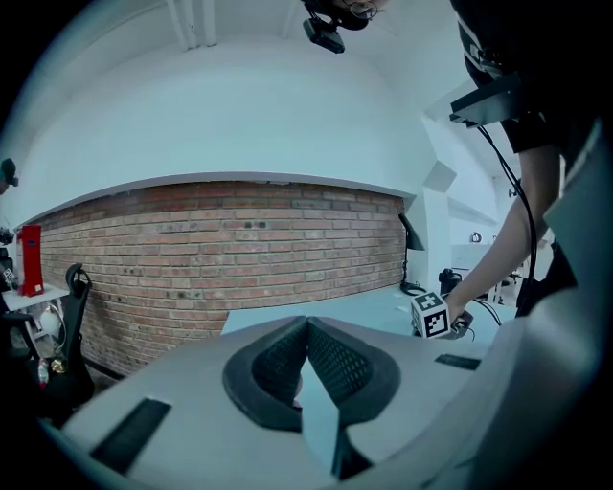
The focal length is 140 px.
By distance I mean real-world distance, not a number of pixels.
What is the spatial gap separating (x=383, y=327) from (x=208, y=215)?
36.79 inches

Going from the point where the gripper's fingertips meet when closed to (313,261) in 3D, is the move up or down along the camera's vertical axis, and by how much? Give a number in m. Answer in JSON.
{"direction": "down", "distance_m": 0.044}

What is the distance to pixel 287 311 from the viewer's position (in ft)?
2.204

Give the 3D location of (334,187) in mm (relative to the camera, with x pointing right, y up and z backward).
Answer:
(170, 345, -832)

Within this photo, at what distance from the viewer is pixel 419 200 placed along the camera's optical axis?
864 mm

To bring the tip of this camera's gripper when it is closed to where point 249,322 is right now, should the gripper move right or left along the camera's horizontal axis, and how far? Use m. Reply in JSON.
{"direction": "left", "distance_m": 0.254}

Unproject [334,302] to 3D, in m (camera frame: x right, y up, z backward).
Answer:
(0.155, -0.325, -0.757)

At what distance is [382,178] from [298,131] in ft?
1.800

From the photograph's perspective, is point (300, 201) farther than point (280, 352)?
Yes

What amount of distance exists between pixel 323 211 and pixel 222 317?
79.4 centimetres

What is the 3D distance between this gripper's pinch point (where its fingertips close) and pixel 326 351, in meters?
0.034

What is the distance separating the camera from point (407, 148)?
84.1 centimetres

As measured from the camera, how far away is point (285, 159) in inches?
24.05

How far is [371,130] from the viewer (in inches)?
29.69

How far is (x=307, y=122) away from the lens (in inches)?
25.02

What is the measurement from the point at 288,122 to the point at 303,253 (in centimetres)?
69.1

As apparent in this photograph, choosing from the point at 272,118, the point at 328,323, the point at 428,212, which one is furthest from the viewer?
the point at 428,212

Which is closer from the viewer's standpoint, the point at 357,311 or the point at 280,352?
the point at 280,352

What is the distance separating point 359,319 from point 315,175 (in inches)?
27.04

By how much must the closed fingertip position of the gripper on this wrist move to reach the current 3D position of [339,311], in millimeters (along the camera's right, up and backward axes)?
(152, -274, -545)

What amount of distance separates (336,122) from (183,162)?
0.822 metres

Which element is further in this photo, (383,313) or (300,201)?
(300,201)

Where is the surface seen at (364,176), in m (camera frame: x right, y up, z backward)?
(0.322, 0.377, -0.732)

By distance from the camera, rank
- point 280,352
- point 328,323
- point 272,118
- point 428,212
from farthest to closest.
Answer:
1. point 428,212
2. point 272,118
3. point 328,323
4. point 280,352

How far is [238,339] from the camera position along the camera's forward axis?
0.232 ft

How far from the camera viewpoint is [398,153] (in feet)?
2.704

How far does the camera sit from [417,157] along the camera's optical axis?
793mm
